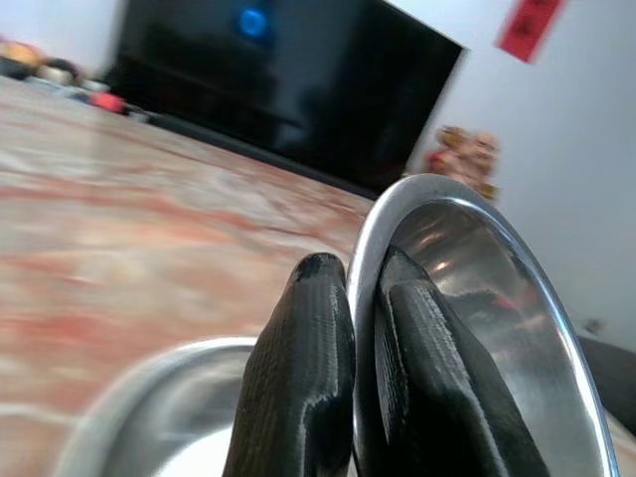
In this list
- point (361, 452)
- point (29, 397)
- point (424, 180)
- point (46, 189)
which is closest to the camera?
point (361, 452)

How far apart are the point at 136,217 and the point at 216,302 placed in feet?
0.49

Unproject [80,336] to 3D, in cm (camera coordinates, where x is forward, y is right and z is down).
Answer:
(23.9, -14.5, 5.7)

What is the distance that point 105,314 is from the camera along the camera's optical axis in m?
0.26

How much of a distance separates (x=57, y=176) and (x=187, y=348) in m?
0.33

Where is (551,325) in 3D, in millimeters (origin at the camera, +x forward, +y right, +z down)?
(166, 94, 35)

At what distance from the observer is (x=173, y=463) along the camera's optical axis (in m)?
0.16

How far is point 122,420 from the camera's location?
0.498 ft

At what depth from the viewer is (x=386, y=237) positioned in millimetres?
98

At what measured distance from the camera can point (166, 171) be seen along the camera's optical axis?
1.850 ft

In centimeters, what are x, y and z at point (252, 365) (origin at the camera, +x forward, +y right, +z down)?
(6.6, -1.2, 2.0)

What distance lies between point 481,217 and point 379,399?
0.326ft

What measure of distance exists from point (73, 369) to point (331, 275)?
0.675ft

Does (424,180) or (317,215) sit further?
(317,215)

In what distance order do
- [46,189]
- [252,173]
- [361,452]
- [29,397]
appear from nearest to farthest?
1. [361,452]
2. [29,397]
3. [46,189]
4. [252,173]

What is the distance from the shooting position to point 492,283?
6.53 inches

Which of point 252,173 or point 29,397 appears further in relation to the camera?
point 252,173

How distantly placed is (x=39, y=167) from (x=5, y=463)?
13.83 inches

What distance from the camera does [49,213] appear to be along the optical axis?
34.9cm

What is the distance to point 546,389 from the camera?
0.531ft

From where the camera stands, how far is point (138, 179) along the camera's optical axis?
497 millimetres
